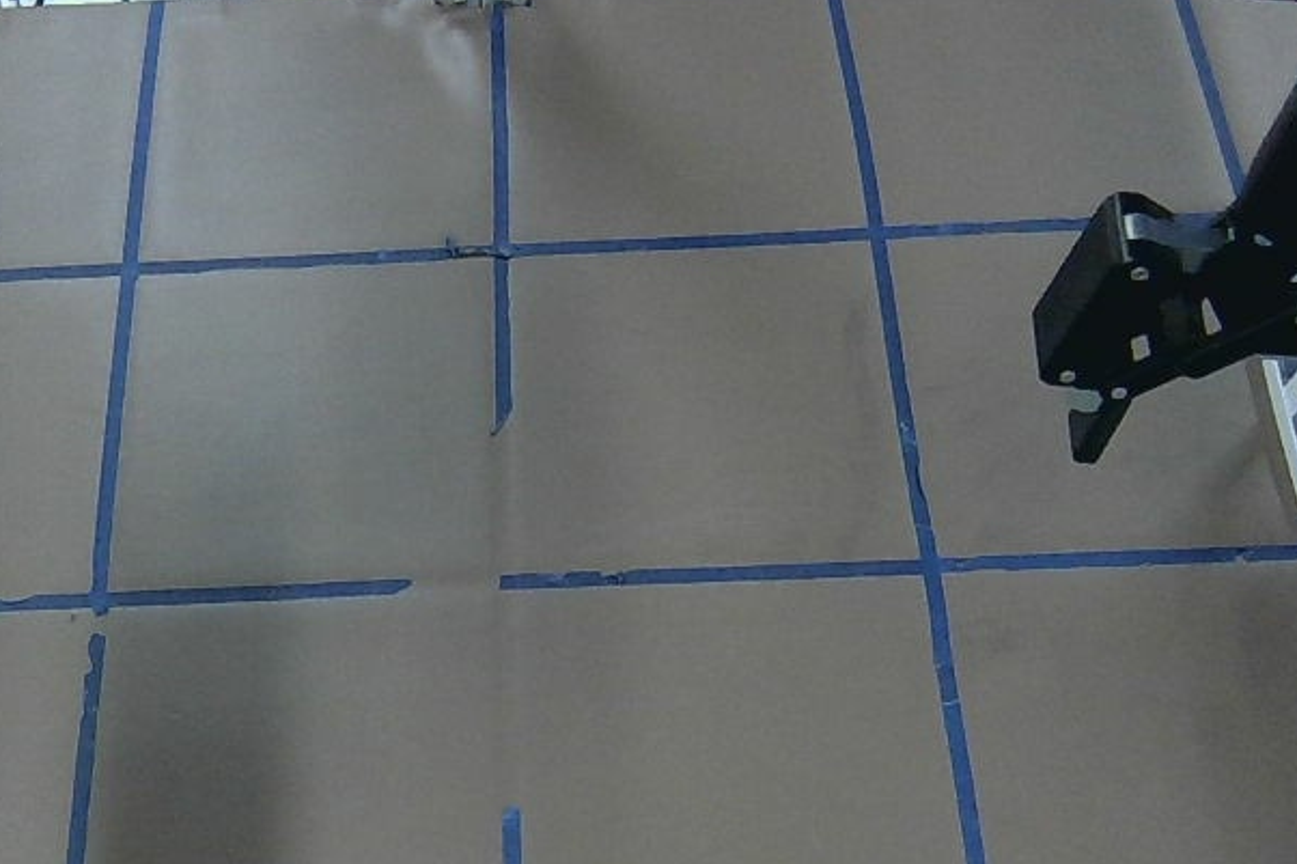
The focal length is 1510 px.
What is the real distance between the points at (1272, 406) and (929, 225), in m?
0.234
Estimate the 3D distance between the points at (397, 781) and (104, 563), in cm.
22.8
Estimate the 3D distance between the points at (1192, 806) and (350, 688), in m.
0.463
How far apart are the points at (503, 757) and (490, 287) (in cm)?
32.0
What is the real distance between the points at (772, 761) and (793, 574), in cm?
11.5
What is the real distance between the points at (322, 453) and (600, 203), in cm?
25.3
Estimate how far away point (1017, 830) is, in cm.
80.5
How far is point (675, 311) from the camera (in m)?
0.952
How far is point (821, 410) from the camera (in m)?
0.919
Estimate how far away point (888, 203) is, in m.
0.985
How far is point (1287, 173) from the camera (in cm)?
40.2
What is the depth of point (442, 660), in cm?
86.4
